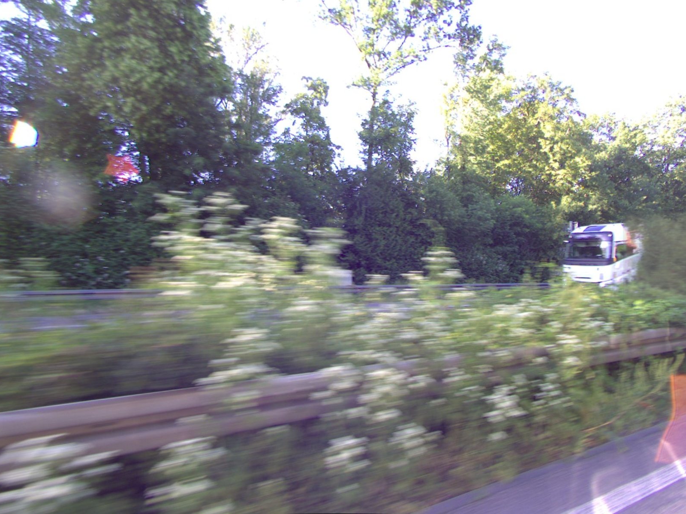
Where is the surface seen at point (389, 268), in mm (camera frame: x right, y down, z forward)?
(2574, 630, 23193)

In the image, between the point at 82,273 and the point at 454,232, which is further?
the point at 454,232

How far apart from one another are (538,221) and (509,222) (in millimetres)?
1839

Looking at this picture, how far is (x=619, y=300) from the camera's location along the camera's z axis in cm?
511

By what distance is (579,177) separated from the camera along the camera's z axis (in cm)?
3852

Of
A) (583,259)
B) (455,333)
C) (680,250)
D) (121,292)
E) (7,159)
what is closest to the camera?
(121,292)

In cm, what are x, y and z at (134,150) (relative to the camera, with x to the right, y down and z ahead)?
(-897, -441, 1819)

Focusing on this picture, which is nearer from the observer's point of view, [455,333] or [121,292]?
[121,292]

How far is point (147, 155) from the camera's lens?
2022 cm

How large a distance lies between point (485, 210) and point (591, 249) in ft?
21.2

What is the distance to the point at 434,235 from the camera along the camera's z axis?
25.1 metres

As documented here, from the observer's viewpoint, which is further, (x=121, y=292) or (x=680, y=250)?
(x=680, y=250)

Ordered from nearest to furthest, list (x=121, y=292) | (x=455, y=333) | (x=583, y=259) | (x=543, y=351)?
1. (x=121, y=292)
2. (x=455, y=333)
3. (x=543, y=351)
4. (x=583, y=259)

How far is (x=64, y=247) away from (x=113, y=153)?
428 centimetres

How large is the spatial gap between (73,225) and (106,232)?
1.18 metres

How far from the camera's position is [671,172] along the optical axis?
44.2m

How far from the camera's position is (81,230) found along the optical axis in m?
16.0

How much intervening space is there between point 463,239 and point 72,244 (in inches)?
848

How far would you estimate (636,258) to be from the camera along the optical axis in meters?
21.0

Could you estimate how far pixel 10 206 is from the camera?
14.9 metres

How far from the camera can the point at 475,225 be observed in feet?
86.1

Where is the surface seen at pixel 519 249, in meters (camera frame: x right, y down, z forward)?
(12.09, -0.46, 29.03)

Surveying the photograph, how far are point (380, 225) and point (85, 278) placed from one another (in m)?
14.5
